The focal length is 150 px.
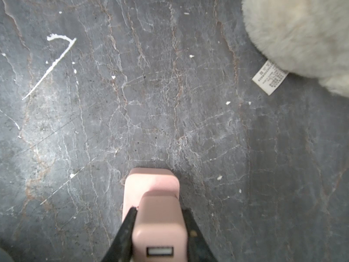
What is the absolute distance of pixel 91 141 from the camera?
12.9 cm

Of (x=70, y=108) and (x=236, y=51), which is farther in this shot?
(x=236, y=51)

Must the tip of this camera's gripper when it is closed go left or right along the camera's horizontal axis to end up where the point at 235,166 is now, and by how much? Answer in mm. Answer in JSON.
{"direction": "right", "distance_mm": 70}

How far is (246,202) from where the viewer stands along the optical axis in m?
0.16

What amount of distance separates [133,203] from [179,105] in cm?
9.1

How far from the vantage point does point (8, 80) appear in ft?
0.37

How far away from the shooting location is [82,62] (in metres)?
0.13

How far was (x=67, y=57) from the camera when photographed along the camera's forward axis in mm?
123

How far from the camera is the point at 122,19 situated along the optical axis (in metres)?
0.13

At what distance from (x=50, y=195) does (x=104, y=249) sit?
6.8cm

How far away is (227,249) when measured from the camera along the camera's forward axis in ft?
0.52

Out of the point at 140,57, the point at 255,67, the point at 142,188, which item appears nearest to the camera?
the point at 142,188

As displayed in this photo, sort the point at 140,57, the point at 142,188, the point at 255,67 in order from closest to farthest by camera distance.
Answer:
the point at 142,188 → the point at 140,57 → the point at 255,67

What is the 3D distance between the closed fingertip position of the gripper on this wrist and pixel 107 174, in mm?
68

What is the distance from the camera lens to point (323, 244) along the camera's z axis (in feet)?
0.60

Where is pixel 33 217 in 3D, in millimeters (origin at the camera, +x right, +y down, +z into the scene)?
(-126, 72, 119)

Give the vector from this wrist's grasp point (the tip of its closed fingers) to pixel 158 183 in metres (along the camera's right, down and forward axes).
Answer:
(-0.006, -0.012, 0.021)

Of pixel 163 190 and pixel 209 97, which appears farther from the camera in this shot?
pixel 209 97

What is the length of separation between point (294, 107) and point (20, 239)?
0.29m

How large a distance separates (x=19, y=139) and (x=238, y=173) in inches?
8.22

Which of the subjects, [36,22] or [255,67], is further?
[255,67]

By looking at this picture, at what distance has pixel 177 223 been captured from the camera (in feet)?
0.23

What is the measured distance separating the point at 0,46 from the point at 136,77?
11.6 cm

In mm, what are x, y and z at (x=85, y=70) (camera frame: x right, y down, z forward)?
(-81, -51, 127)

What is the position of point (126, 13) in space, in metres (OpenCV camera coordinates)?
(-0.045, -0.101, 0.133)

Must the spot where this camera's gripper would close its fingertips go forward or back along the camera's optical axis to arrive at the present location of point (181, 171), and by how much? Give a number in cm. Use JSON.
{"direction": "forward", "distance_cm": 5.2}

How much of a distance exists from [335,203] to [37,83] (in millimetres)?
331
